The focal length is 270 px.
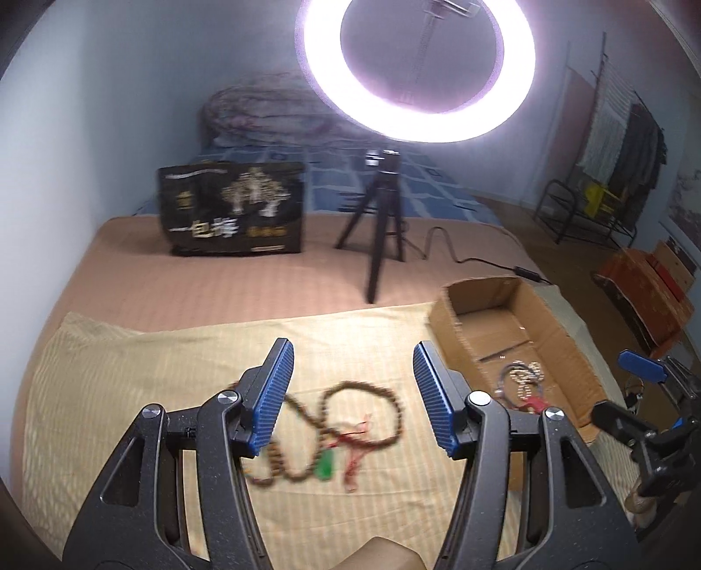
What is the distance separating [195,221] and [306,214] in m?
0.234

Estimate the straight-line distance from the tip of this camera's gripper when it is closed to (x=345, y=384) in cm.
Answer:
16.3

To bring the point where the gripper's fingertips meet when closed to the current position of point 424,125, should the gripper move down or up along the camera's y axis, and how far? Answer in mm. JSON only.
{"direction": "up", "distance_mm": 210}

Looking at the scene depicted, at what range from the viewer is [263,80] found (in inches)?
31.11

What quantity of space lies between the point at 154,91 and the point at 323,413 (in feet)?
2.800

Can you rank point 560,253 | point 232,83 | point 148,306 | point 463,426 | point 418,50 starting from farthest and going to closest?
point 560,253 → point 232,83 → point 148,306 → point 418,50 → point 463,426

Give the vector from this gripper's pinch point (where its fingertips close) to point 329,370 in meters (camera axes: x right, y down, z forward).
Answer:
(-0.023, 0.068, 0.153)

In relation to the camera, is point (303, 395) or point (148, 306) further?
point (148, 306)

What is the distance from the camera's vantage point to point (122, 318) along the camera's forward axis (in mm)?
272

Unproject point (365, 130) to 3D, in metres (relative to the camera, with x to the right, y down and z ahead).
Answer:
(0.059, -0.603, 1.001)

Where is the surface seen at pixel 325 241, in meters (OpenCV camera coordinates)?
(-0.045, -0.063, 0.480)

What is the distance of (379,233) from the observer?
14.11 inches

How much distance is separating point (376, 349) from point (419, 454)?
135 mm

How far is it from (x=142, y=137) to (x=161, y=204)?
1.282 ft

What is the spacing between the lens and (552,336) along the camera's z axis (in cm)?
30.6

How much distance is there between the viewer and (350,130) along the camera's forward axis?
3.254 ft

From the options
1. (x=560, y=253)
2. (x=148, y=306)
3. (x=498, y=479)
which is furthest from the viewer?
(x=560, y=253)

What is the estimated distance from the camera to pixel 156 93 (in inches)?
18.56

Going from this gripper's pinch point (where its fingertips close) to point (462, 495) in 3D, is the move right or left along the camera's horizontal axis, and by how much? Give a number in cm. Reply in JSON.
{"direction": "right", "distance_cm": 2.7}

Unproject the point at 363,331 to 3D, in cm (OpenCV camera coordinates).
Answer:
(1.6, 6.8, 33.1)

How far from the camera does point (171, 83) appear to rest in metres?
0.533

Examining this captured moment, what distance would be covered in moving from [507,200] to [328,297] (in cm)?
209.9

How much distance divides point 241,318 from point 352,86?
1.011ft

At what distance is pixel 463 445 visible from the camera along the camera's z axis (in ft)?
0.200

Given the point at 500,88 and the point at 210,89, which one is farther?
the point at 210,89

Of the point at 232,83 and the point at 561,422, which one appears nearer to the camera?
the point at 561,422

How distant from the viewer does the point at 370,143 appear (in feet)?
3.442
